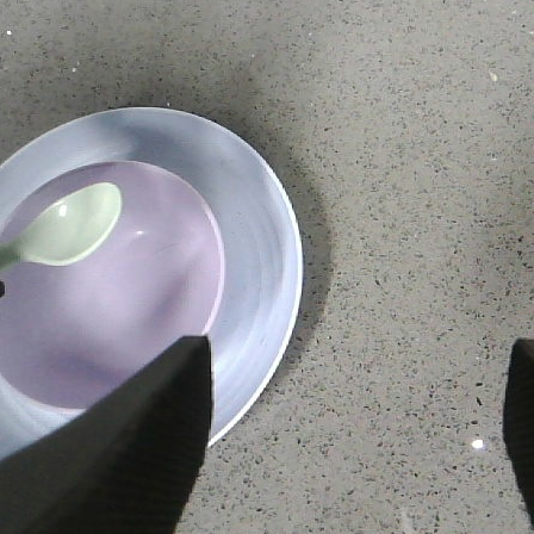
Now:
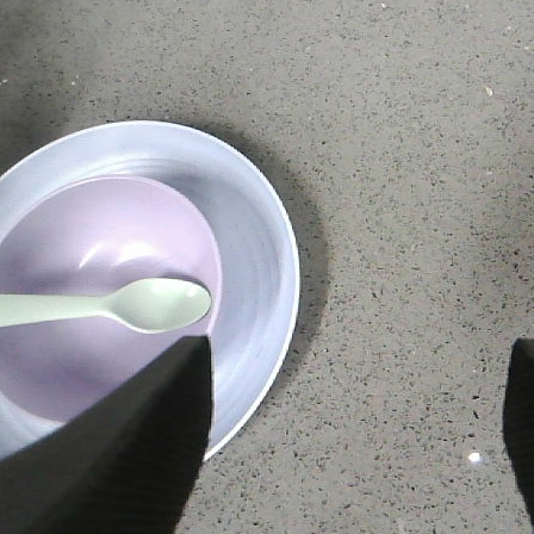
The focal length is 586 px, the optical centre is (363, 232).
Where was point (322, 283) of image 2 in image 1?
[325, 270]
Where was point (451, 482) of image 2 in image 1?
[454, 468]
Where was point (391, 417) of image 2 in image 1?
[394, 404]
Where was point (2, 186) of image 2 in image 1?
[4, 173]
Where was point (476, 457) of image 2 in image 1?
[479, 443]
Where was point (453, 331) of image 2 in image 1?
[456, 319]
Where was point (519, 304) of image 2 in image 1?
[523, 291]
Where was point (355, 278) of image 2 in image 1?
[358, 265]
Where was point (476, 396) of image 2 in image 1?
[479, 383]
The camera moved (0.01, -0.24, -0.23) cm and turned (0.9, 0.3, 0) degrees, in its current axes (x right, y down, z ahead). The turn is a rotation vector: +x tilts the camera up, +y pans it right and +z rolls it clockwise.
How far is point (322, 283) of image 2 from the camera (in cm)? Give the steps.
Match in image 1: (325, 270)
Lens distortion: small
Corrected for the turn = (325, 270) rotated by (-0.9, -0.3, 0) degrees = (322, 279)
Disparity in y = 279 - 283 = -4 px, too small to triangulate
Depth ≈ 36.5 cm
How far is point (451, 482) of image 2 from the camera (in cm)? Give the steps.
Match in image 1: (454, 468)
Lens distortion: small
Corrected for the turn = (454, 468) rotated by (-0.9, -0.3, 0) degrees = (451, 479)
Disparity in y = 479 - 482 = -3 px, too small to triangulate
Depth ≈ 31.6 cm
